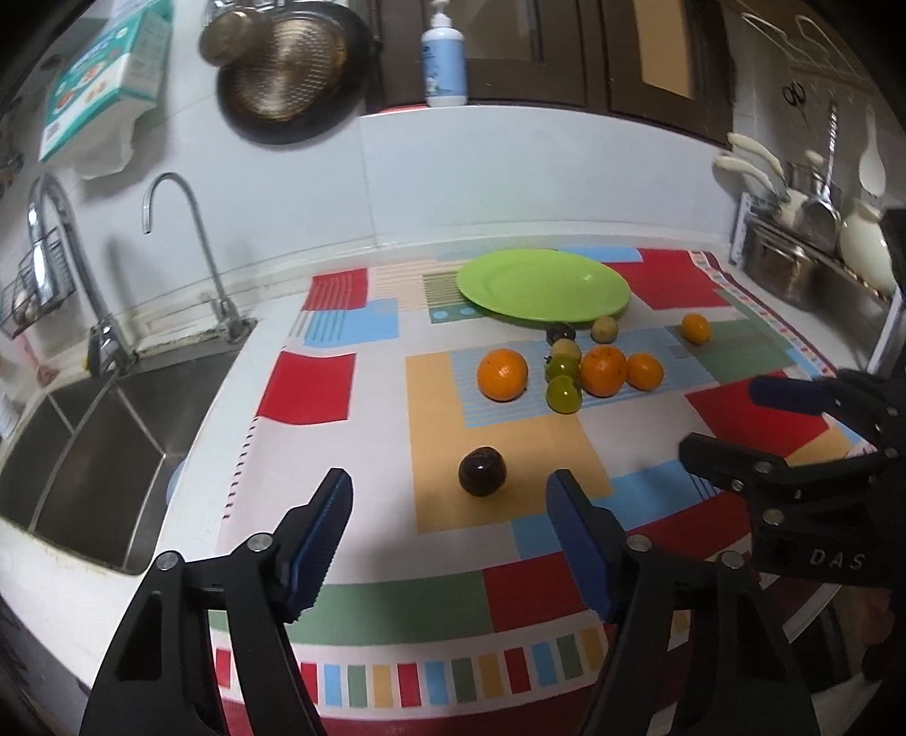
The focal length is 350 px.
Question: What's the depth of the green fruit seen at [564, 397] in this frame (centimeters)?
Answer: 24.6 cm

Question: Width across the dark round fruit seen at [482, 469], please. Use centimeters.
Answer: 3.0 cm

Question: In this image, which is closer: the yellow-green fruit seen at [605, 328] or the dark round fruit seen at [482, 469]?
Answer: the dark round fruit

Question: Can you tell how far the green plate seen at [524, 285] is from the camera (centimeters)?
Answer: 42.8 cm

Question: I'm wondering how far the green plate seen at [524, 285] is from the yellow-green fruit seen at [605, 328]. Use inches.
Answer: 5.8 in

